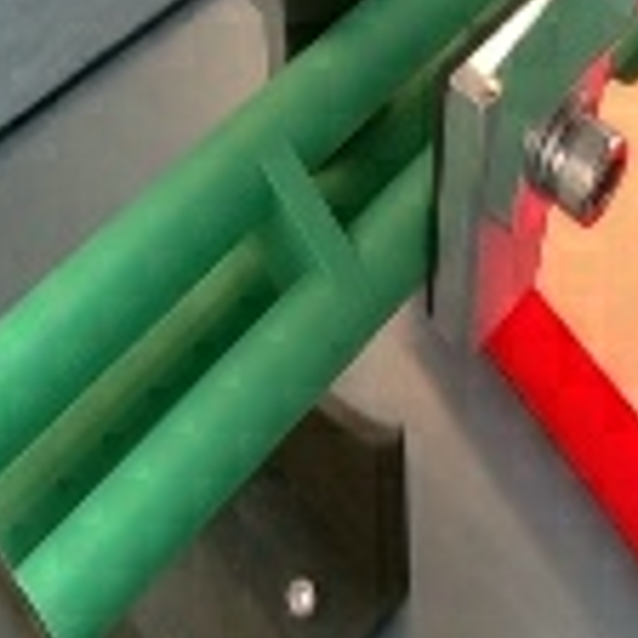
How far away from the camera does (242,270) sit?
0.14 metres

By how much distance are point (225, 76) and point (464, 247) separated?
0.37m

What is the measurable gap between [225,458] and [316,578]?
20.1 cm

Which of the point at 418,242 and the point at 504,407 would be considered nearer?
the point at 418,242

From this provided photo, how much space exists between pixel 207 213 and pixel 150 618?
0.21 metres

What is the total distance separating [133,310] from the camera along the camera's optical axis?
0.399 feet

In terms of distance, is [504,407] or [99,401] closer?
[99,401]

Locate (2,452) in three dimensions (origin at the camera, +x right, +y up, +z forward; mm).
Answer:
(-41, -13, 117)

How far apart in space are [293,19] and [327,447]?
16.9 cm

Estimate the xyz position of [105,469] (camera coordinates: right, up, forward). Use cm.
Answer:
(-3.1, -1.6, 12.9)

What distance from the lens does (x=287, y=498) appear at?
33.2cm

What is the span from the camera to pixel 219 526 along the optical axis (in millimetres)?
329

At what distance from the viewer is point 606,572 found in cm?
31.2

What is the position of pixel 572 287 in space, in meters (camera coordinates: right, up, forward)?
(0.091, 0.008, 0.314)

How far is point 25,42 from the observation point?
0.47 metres

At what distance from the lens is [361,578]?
313 millimetres

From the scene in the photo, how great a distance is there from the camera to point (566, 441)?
332 millimetres

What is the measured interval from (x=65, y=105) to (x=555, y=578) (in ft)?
1.03

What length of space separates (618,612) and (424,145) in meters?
0.21

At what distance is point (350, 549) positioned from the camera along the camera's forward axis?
0.32 meters
